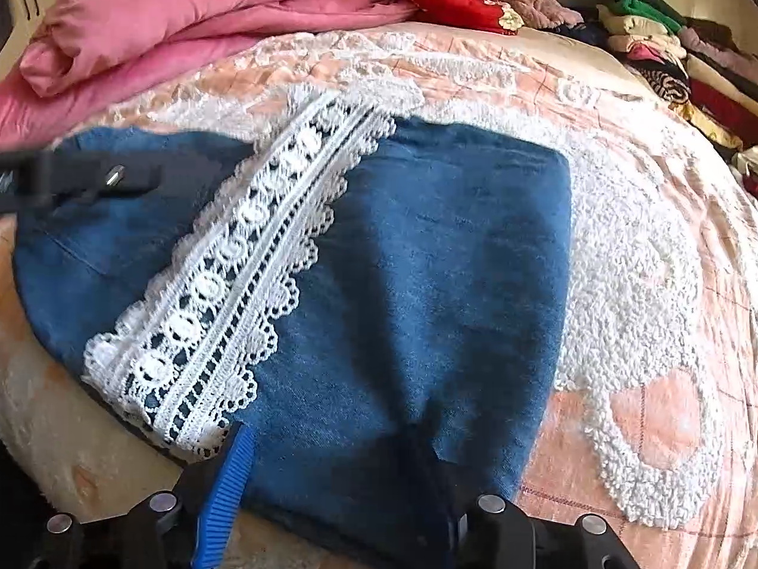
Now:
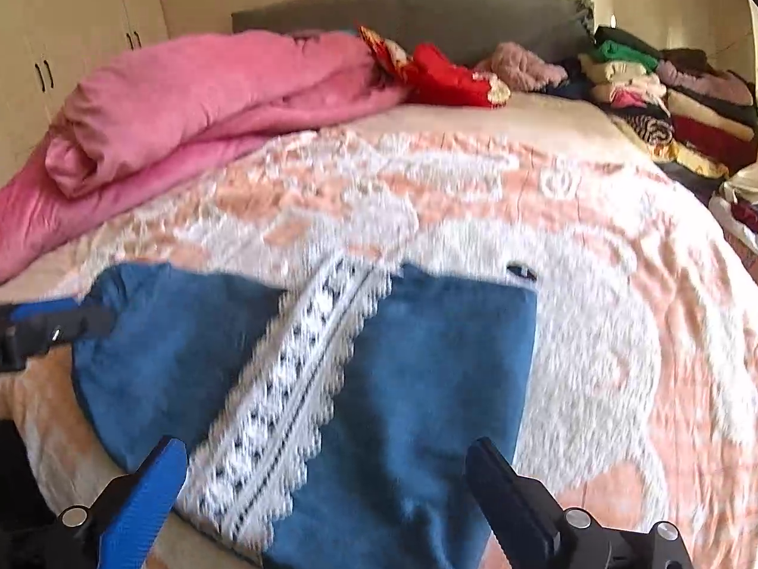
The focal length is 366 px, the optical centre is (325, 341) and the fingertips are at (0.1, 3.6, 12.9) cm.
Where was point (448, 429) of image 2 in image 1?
[473, 289]
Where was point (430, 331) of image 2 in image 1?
[445, 175]
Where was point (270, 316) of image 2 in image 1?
[243, 159]
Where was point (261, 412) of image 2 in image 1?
[218, 258]
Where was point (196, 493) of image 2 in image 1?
[123, 367]
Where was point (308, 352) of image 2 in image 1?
[286, 189]
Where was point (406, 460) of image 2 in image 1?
[416, 326]
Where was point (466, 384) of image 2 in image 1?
[494, 238]
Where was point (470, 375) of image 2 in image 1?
[499, 227]
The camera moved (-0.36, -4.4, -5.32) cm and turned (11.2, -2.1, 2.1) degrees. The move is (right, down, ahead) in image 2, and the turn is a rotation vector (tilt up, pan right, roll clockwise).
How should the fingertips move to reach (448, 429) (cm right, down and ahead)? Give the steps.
Same point in image 1: (473, 289)
Lens distortion: too large to triangulate
Estimated depth ≈ 17.6 cm
Right of the camera ≈ 6.3 cm
Down from the camera ≈ 4.5 cm
From the fingertips = (right, down, depth) − fingertips = (6.3, 4.5, 17.6) − (0.1, 3.6, 12.9) = (6.2, 0.9, 4.7) cm
Would the fingertips close on that exact spot? no
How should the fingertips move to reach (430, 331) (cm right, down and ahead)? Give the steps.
Same point in image 1: (445, 175)
Lens distortion: too large to triangulate
Estimated depth ≈ 21.7 cm
Right of the camera ≈ 6.4 cm
Down from the camera ≈ -0.6 cm
From the fingertips = (right, down, depth) − fingertips = (6.4, -0.6, 21.7) − (0.1, 3.6, 12.9) = (6.3, -4.2, 8.8) cm
Would the fingertips close on that exact spot? no
